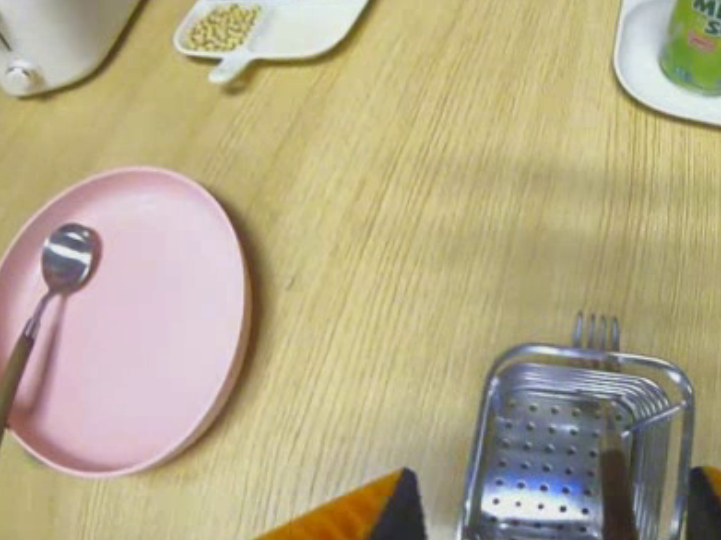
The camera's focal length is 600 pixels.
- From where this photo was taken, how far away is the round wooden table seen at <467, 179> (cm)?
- Roughly 35.8 cm from the viewpoint.
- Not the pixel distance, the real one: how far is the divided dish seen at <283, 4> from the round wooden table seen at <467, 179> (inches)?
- Roughly 9.7 in in a straight line.
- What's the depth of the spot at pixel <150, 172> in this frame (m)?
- The depth is 0.379 m.
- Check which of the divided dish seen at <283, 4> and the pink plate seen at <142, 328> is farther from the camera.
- I'd go with the divided dish.
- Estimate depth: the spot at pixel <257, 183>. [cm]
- 39.2 cm from the camera.
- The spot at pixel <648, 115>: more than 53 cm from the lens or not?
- No
